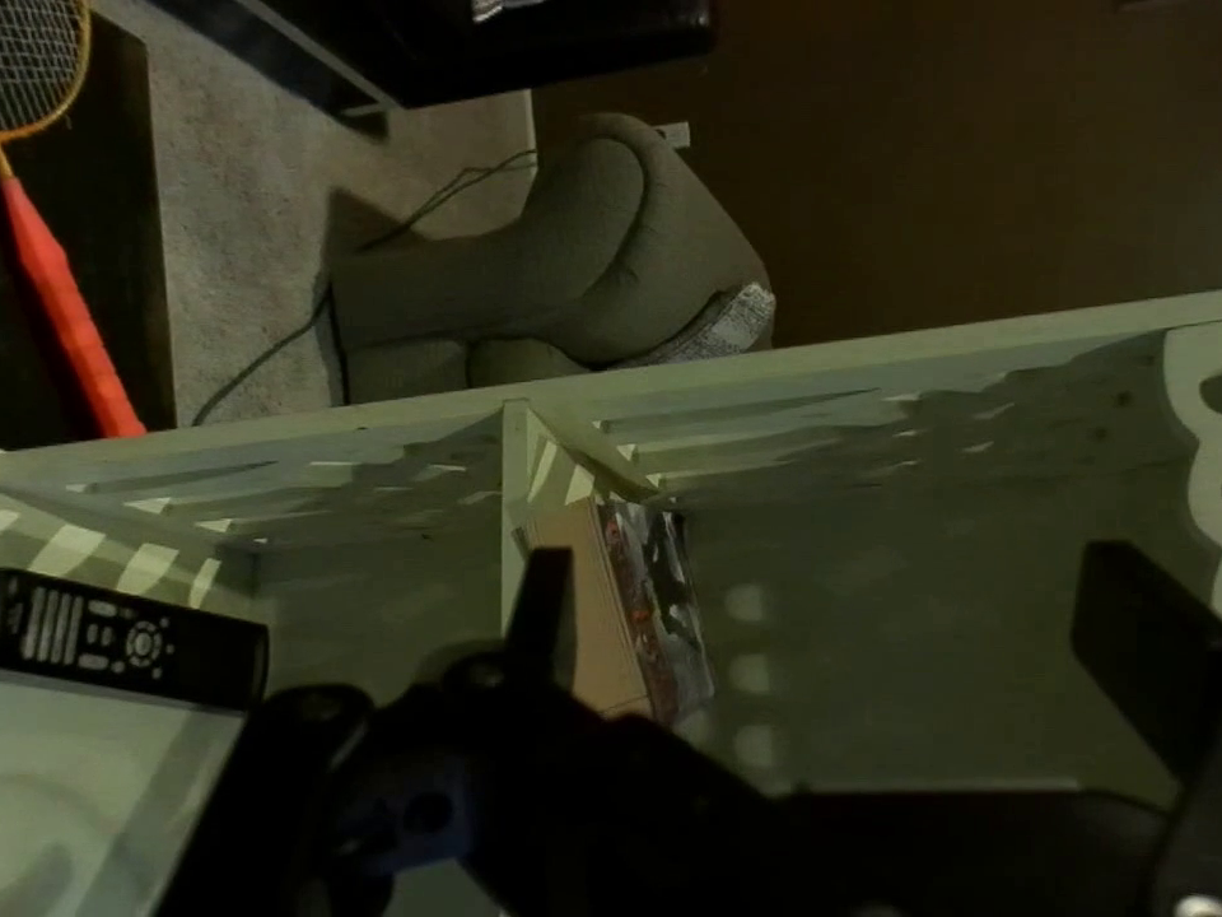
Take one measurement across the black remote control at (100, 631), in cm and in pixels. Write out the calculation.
True size: about 5.2 cm
Opposite edges: (92, 685), (108, 590)
Size in pixels = sqrt((108 - 92)^2 + (685 - 590)^2) = 96 px
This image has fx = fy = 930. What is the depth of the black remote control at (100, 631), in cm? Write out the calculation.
Distance = focal length * true size / size in pixels = 930 * 5.2 / 96 = 50.4 cm
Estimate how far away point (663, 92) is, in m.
2.669
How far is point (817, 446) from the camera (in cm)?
46.7
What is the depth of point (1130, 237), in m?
2.291
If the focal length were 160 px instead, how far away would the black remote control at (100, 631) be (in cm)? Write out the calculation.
Distance = focal length * true size / size in pixels = 160 * 5.2 / 96 = 8.7 cm
